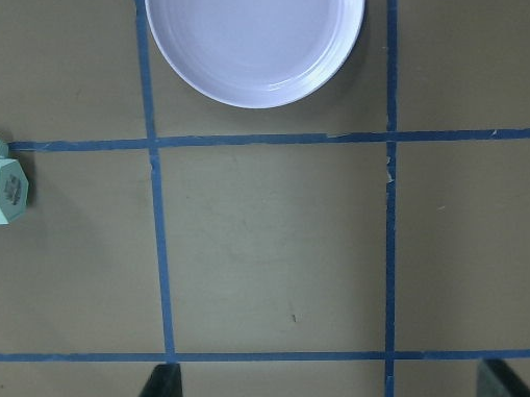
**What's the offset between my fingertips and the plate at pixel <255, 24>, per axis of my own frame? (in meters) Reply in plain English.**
That's 0.047 metres to the left, 0.190 metres up and 0.328 metres forward.

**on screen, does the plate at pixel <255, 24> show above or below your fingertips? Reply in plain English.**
The plate at pixel <255, 24> appears above the fingertips in the image.

